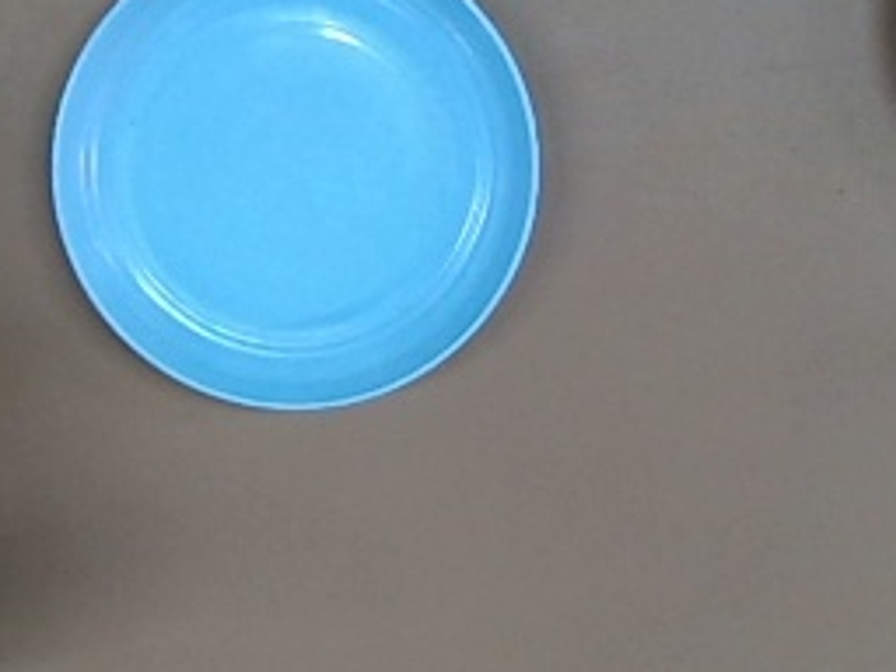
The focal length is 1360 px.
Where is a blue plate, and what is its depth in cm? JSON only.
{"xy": [295, 152], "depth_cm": 56.9}
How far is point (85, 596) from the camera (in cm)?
61.3
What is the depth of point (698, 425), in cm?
60.4
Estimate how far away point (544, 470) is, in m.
0.607
